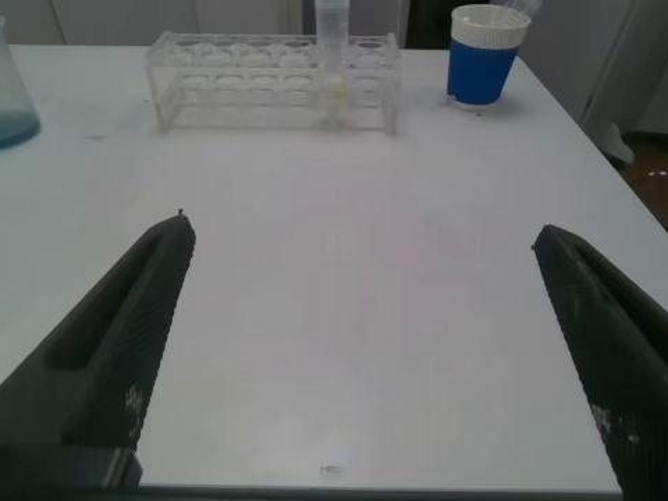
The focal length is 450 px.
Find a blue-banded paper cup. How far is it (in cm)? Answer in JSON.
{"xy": [489, 28], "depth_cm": 43.3}
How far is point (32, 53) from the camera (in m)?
0.60
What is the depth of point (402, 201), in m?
0.37
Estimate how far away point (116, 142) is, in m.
0.44
